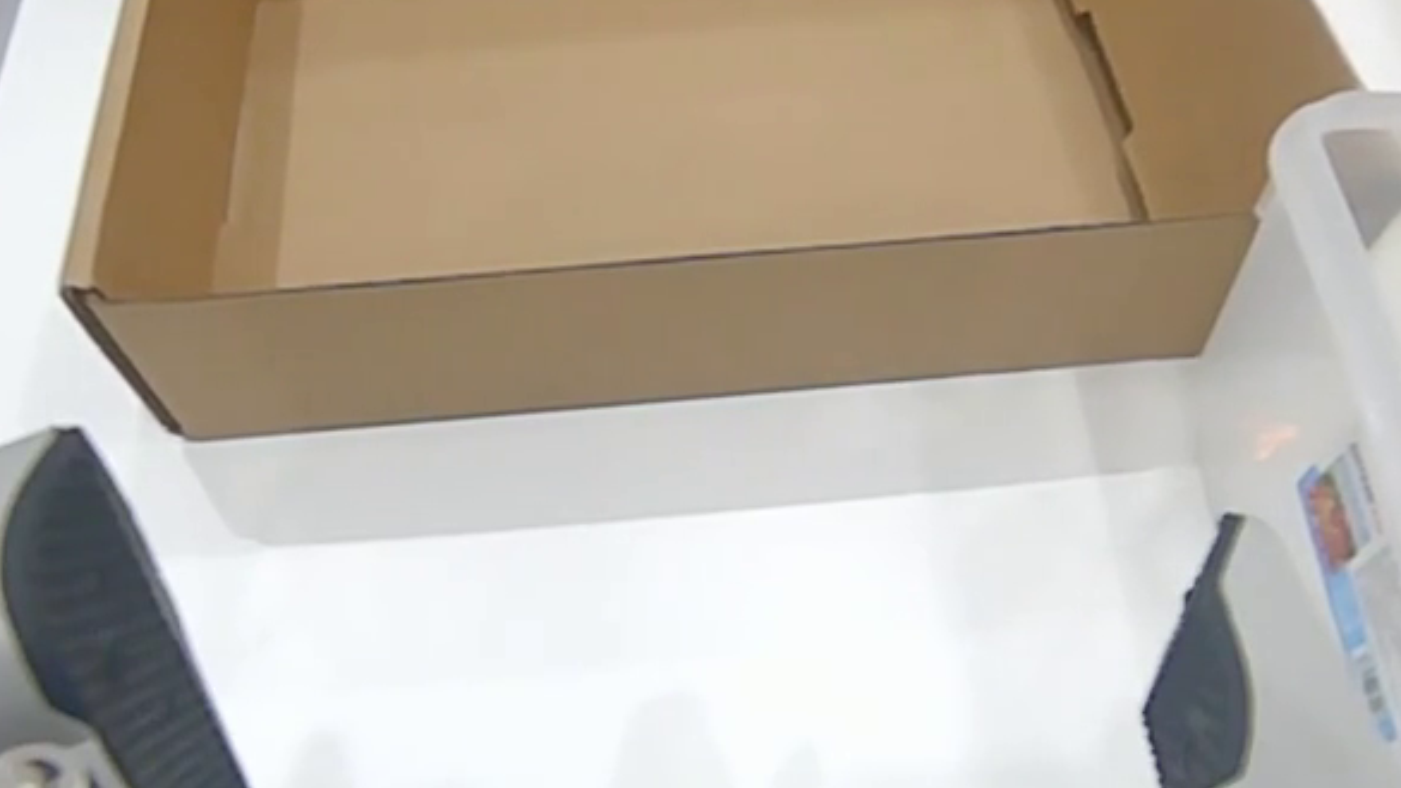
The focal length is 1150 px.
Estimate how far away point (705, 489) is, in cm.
30.6
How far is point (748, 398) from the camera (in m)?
0.32
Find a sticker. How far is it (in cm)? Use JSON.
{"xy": [1339, 506], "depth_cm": 23.4}
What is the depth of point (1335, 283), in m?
0.23
